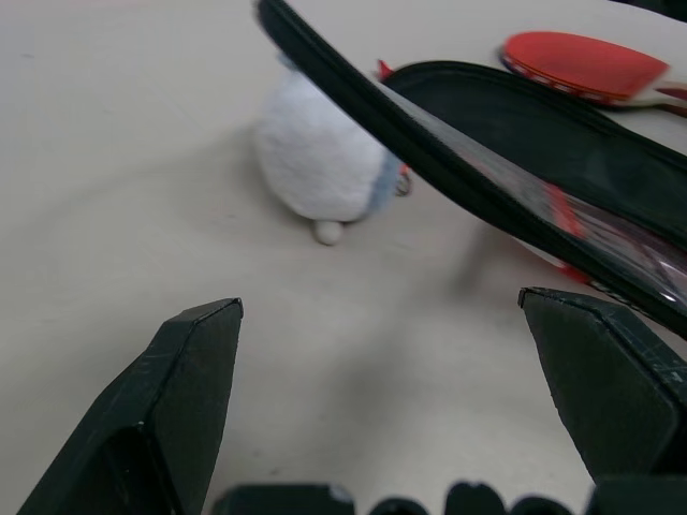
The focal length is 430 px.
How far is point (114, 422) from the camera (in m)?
0.059
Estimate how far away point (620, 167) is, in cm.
29.1
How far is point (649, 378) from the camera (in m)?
0.063
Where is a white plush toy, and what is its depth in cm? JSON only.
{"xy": [323, 165], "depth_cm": 18.3}
